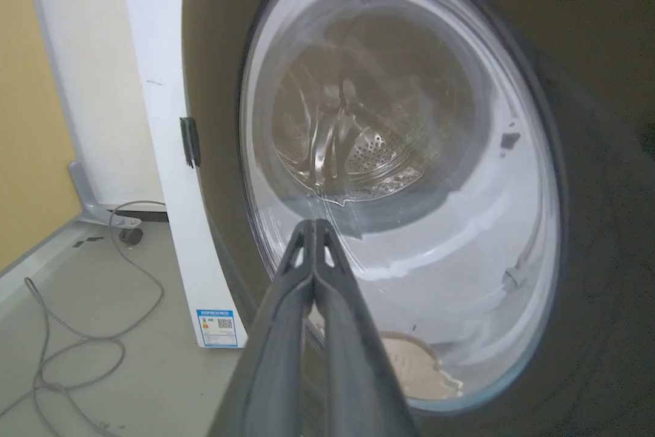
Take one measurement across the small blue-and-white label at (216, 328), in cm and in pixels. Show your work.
Actual size ≈ 7.1 cm
Opposite edges: (200, 328), (235, 328)
Size in pixels = 235 − 200 = 35 px
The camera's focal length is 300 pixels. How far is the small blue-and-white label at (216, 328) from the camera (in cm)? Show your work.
Distance = focal length × actual size ÷ size in pixels = 300 × 7.1 ÷ 35 = 60.9 cm
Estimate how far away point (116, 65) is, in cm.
81.9
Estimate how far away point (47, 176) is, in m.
0.828
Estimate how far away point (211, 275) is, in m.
0.519
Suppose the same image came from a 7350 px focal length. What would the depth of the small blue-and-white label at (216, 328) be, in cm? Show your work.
Distance = focal length × actual size ÷ size in pixels = 7350 × 7.1 ÷ 35 = 1491.0 cm
